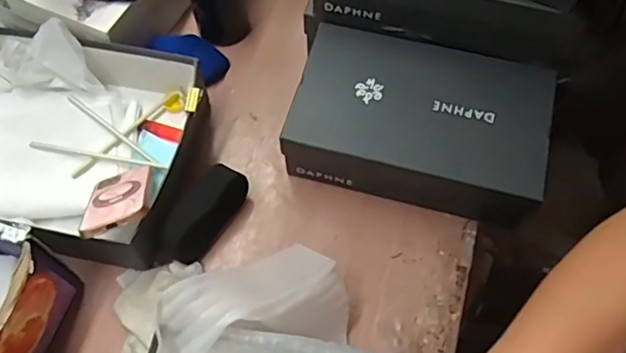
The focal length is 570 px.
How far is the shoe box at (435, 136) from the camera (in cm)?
70.9
